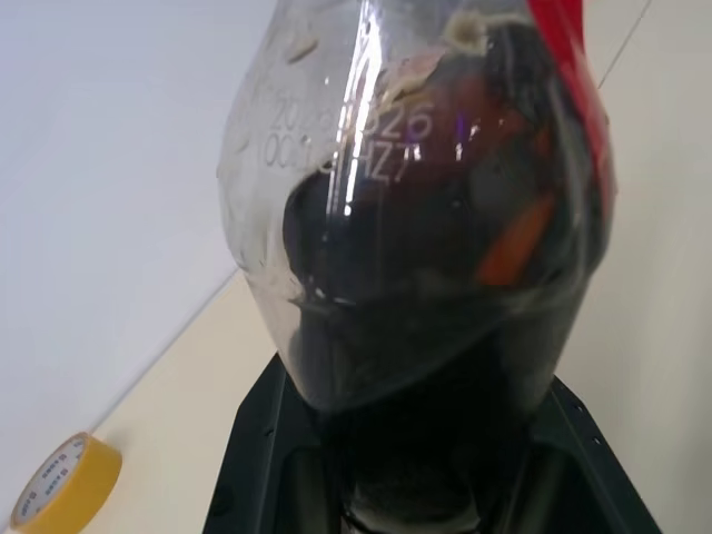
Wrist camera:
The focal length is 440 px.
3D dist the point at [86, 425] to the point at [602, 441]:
62 cm.
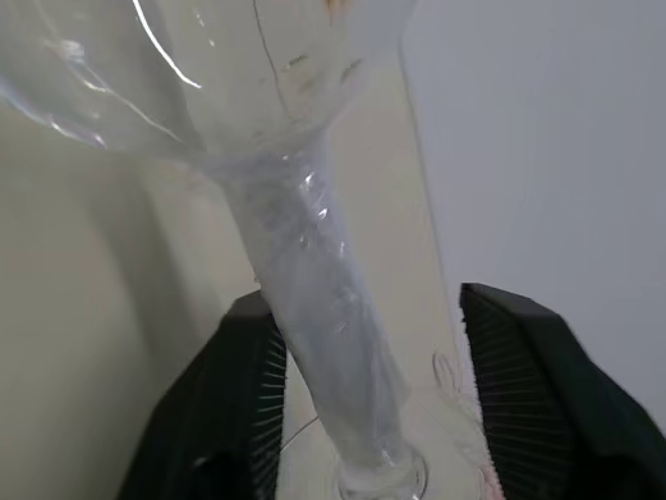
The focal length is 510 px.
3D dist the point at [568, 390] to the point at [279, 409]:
4 cm.
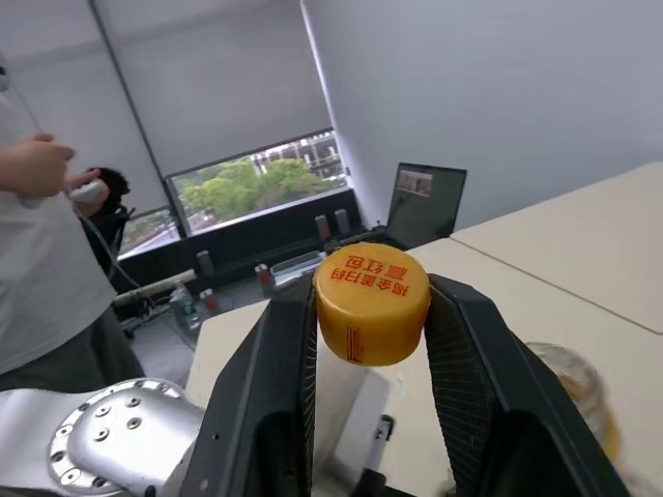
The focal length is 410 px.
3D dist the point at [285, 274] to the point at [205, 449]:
96 cm.
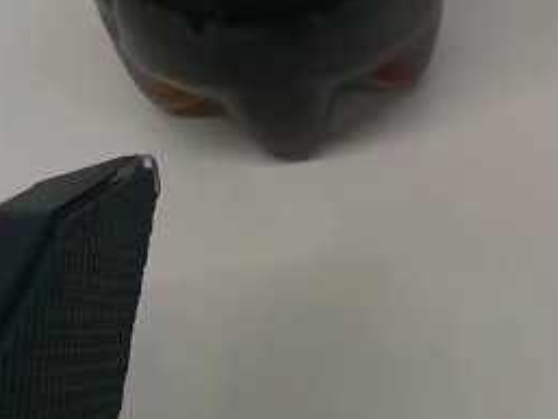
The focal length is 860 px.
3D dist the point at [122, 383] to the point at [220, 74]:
6 cm.
